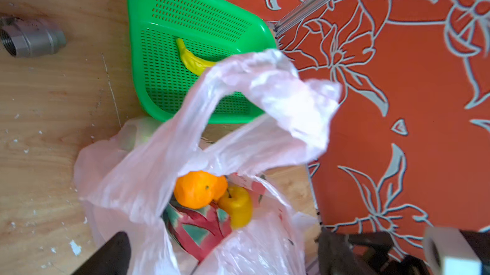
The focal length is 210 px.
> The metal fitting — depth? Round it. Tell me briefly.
Approximately 28 cm.
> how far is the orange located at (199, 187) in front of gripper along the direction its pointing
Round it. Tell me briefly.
About 17 cm along the axis.
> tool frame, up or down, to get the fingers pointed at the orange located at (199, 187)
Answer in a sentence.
Move down.
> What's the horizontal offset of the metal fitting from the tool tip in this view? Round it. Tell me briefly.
25 cm left or so.
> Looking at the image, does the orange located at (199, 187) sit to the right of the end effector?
no
